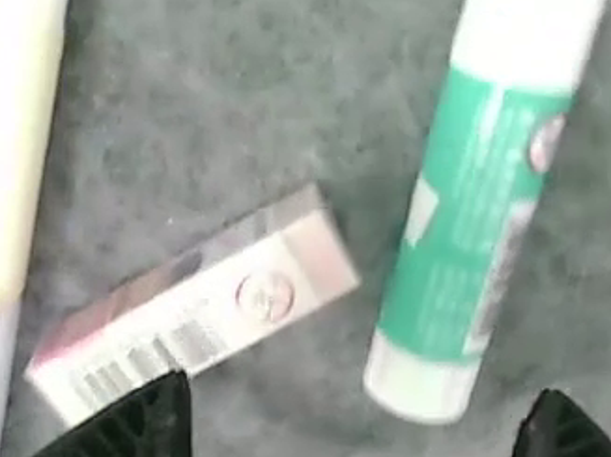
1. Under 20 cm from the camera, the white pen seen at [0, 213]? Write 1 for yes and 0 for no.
1
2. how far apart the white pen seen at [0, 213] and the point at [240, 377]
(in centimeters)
5.9 cm.
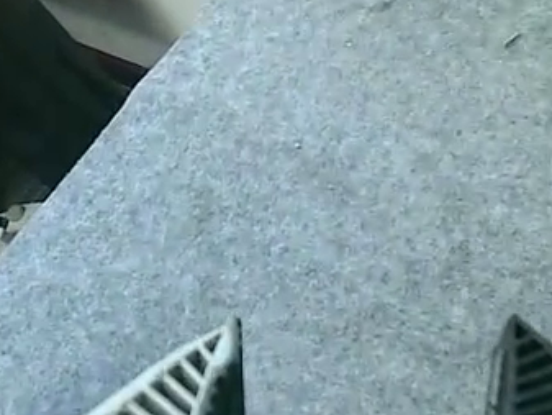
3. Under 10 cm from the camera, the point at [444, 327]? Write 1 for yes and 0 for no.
0
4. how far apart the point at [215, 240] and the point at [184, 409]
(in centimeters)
20.1 cm.
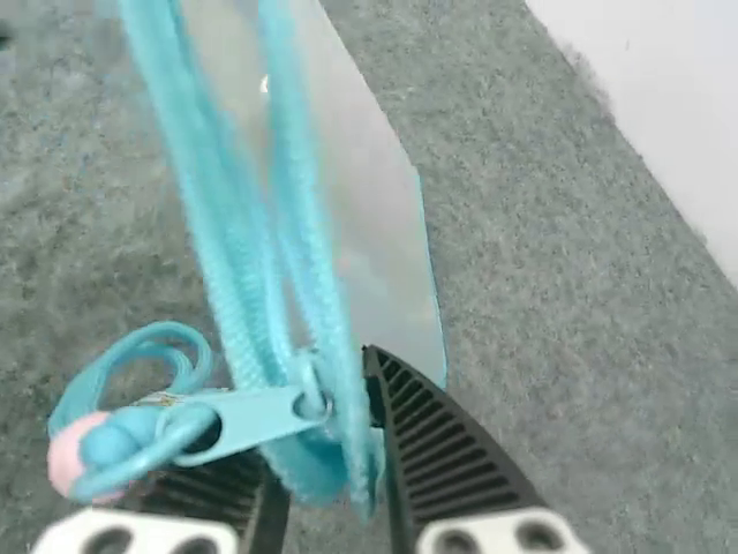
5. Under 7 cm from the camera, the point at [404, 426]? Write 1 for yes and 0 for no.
0
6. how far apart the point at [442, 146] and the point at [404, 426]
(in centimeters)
26.1 cm.
